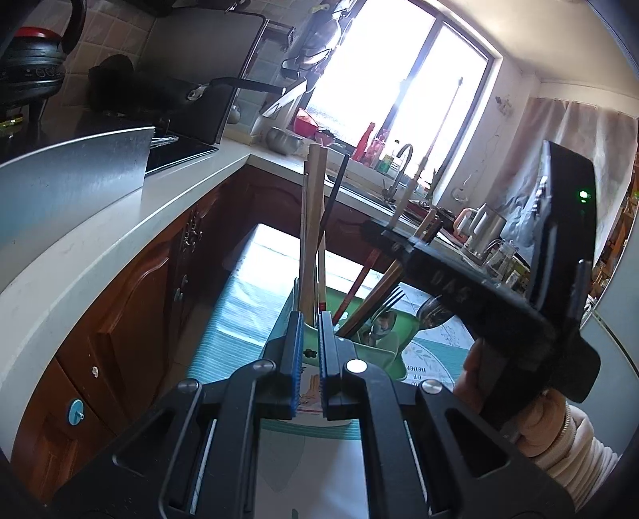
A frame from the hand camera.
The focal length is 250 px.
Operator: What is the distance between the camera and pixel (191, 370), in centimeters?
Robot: 22.5 centimeters
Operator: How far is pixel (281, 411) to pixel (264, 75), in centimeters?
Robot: 111.9 centimeters
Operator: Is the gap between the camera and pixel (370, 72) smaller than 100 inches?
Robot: yes
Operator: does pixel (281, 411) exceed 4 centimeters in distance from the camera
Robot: yes
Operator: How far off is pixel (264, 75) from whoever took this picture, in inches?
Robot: 32.7 inches
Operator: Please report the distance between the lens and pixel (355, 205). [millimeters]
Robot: 943 millimeters
